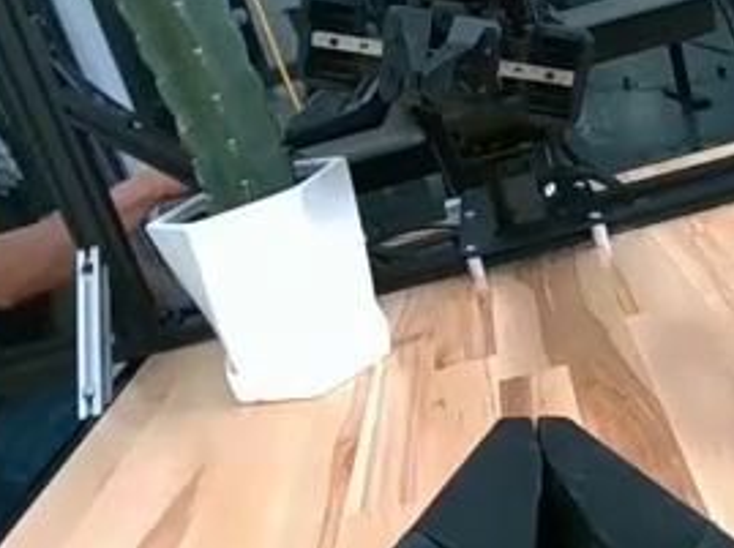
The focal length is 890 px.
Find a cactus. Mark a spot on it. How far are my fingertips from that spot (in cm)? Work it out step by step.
Where the fingertips would meet: at (545, 450), depth: about 10.9 cm
Cactus: at (173, 1), depth: about 56.4 cm
Forward = object depth - fingertip depth = 56.4 - 10.9 = 45.5 cm
Right of the fingertips: about -19.4 cm
Down from the fingertips: about -21.0 cm
Total distance = sqrt(forward^2 + right^2 + down^2) = sqrt(45.5^2 + (-19.4)^2 + (-21.0)^2) = 53.7 cm
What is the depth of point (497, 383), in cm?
55.1
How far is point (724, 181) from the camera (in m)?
0.76
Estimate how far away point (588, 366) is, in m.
0.54
